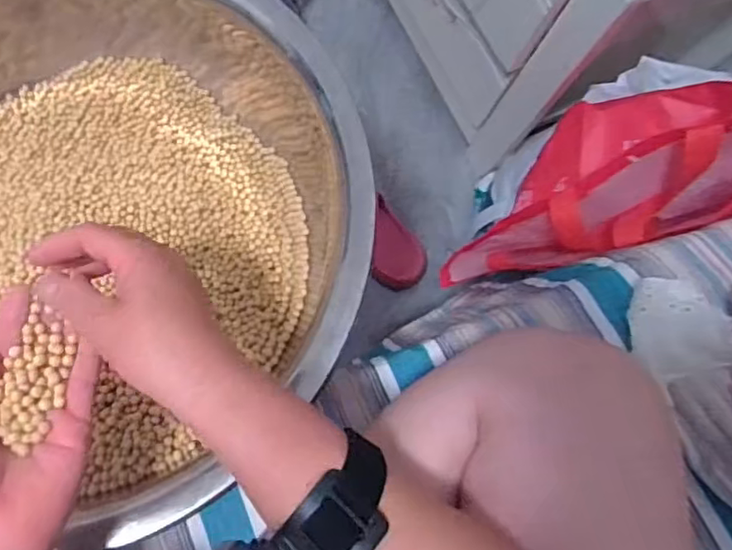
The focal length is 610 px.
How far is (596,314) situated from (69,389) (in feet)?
1.222

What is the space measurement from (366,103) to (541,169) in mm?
411

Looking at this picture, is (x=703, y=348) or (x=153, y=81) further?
(x=153, y=81)

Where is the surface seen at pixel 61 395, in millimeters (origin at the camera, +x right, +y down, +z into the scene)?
(-169, 66, 327)

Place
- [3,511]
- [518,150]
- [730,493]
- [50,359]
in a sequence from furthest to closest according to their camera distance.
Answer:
1. [518,150]
2. [730,493]
3. [50,359]
4. [3,511]

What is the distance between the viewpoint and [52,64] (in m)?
0.549

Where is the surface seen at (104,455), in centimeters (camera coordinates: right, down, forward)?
(-18.6, 12.7, 42.5)

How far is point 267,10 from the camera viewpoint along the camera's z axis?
484 millimetres

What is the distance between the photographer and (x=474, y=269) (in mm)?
694

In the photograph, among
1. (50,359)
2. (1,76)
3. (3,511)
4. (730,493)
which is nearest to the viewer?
(3,511)

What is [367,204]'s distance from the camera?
1.458 ft

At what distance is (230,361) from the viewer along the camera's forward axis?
11.74 inches

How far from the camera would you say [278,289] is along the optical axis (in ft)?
1.676

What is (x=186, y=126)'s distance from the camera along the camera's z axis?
1.840 feet

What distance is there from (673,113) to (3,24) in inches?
28.95

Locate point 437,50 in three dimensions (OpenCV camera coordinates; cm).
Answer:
(12.0, -38.1, 101.9)

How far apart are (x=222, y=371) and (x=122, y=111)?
0.370 metres

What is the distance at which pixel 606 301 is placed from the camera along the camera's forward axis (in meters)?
0.489

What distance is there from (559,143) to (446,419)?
0.541 metres

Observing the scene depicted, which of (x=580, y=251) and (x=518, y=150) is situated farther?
(x=518, y=150)

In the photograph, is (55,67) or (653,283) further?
(55,67)

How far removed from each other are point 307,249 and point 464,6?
20.76 inches

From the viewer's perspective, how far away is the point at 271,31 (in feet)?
1.570
